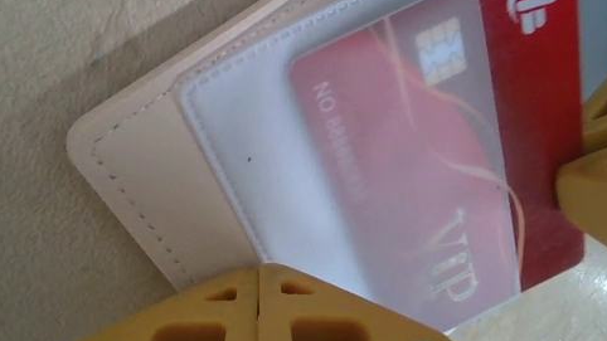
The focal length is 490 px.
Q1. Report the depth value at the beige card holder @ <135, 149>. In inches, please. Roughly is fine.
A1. 3 in

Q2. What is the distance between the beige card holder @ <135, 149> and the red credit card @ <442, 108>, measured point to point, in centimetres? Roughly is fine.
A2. 6 cm

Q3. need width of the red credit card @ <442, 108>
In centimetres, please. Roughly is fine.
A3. 5 cm

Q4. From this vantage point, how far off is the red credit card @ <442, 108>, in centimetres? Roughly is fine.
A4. 9 cm

